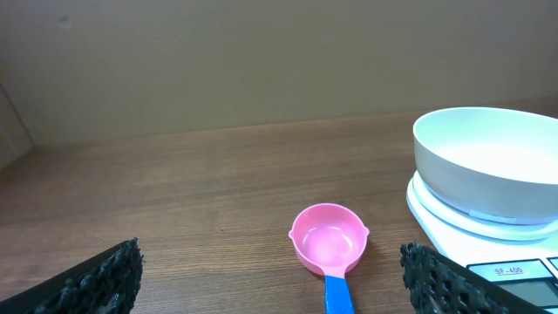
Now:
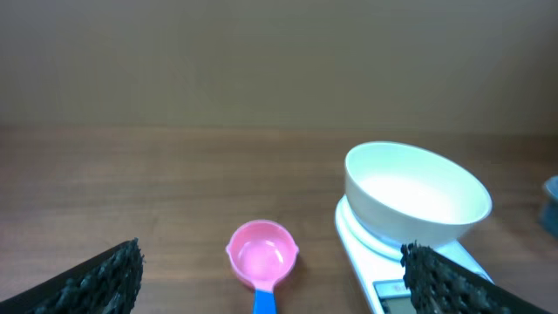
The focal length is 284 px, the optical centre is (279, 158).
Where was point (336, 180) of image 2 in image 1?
[404, 161]
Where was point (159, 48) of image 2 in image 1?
[204, 50]
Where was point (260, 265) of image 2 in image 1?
[327, 251]
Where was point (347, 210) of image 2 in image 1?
[420, 185]
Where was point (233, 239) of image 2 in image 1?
[295, 224]
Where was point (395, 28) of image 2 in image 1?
out of view
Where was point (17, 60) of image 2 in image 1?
[87, 82]
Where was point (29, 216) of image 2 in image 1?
[104, 216]
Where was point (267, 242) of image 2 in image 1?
[332, 226]
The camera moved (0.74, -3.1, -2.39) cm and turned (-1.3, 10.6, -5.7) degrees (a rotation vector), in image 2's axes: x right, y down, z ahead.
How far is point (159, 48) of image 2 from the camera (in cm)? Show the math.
Same point in image 1: (204, 50)
Lens distortion: small
Corrected for the turn = (204, 50) rotated by (1.3, -10.6, 5.7) degrees = (156, 25)
Shift in y = 25 - 48 = -23 px
Pixels from centre = 25 - 158 = -133 px
Depth = (focal length * move down - pixels from centre * move ahead) / shift = (284 * (-3.1) - (-133) * (-2.39)) / (-23) = (-880.4 - 317.87) / (-23) = -1198.27 / (-23) = 52.1 cm
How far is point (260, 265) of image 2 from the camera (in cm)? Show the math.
Same point in image 1: (327, 251)
Lens distortion: small
Corrected for the turn = (327, 251) rotated by (1.3, -10.6, 5.7) degrees = (265, 245)
Shift in y = 245 - 265 = -20 px
Pixels from centre = 245 - 158 = 87 px
Depth = (focal length * move down - pixels from centre * move ahead) / shift = (284 * (-3.1) - 87 * (-2.39)) / (-20) = (-880.4 - (-207.93)) / (-20) = -672.47 / (-20) = 33.6 cm
